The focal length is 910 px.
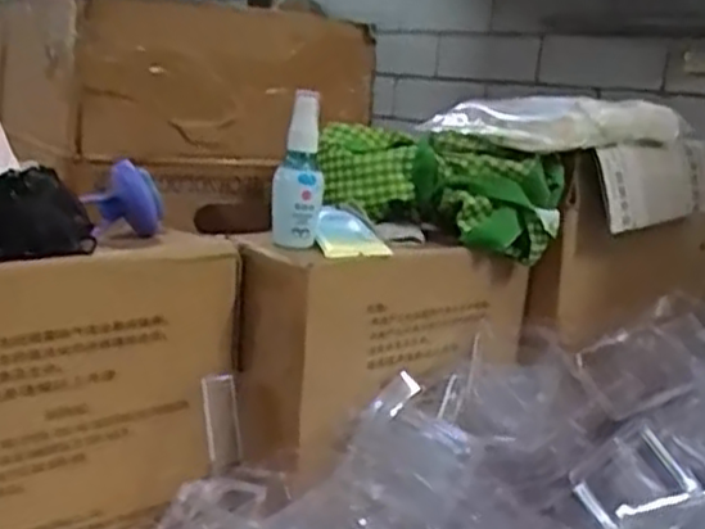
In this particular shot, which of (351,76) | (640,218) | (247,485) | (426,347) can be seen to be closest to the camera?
(247,485)

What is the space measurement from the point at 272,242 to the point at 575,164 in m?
0.288

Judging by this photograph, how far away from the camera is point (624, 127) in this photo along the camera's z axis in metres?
0.830

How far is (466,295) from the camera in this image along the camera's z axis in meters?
0.797

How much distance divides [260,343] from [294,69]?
0.447 meters

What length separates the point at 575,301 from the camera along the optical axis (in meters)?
0.847

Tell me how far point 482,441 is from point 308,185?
237 millimetres

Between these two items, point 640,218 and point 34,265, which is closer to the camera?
point 34,265

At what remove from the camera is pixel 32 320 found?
592mm

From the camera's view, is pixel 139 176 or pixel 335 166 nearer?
pixel 139 176

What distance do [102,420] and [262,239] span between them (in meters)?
0.198

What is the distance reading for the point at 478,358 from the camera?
80.8 centimetres

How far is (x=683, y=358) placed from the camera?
76.8 centimetres

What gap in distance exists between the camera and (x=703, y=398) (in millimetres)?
713

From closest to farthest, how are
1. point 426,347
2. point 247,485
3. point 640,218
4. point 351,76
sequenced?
point 247,485, point 426,347, point 640,218, point 351,76

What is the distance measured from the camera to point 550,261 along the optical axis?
0.853 metres

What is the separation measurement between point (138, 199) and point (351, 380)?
0.711 feet

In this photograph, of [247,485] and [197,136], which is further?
[197,136]

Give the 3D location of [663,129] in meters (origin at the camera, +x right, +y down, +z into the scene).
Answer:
(0.301, -0.131, 0.876)

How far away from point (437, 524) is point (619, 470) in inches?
7.19

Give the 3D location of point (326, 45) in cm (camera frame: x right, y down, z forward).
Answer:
(-2.8, -24.1, 100.2)

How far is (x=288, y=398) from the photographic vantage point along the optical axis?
26.36 inches

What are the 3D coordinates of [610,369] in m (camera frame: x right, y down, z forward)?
(0.217, 0.088, 0.760)
